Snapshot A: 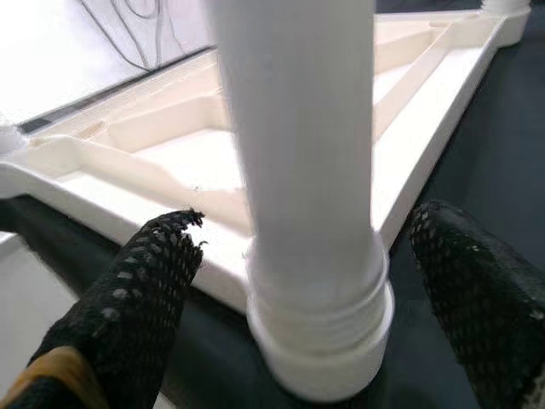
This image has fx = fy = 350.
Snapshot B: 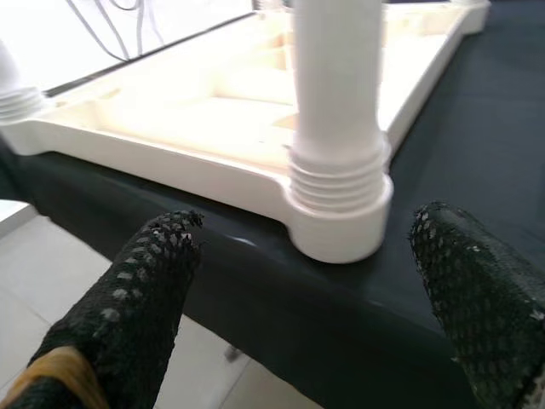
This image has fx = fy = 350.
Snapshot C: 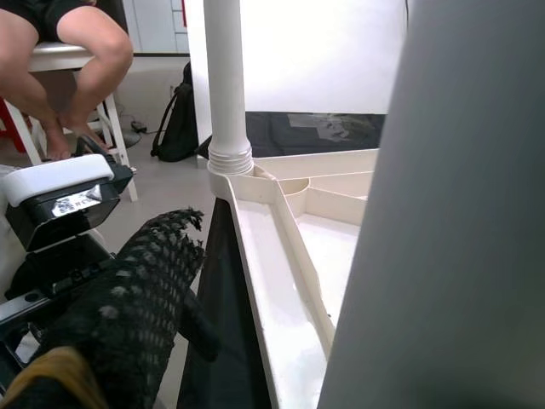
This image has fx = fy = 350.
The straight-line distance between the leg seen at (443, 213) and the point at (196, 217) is 6.9 centimeters.
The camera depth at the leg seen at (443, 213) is 5.1 centimeters.
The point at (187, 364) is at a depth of 20.7 centimeters.
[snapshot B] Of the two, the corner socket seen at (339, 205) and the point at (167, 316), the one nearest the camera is the point at (167, 316).
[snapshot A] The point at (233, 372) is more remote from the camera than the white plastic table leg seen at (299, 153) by 6.0 centimeters.
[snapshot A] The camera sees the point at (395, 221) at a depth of 13.5 centimeters.
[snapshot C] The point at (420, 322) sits 6.3 centimeters from the camera.
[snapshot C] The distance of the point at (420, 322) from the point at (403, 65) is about 5.1 centimeters.
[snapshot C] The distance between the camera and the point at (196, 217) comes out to 10.2 centimeters.
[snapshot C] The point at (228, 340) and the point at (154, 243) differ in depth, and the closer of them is the point at (154, 243).
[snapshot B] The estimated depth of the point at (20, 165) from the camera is 32.0 centimeters.
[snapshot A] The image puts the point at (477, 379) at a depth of 6.9 centimeters.
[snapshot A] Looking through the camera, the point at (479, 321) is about 6.7 centimeters away.
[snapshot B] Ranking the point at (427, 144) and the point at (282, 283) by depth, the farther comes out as the point at (427, 144).
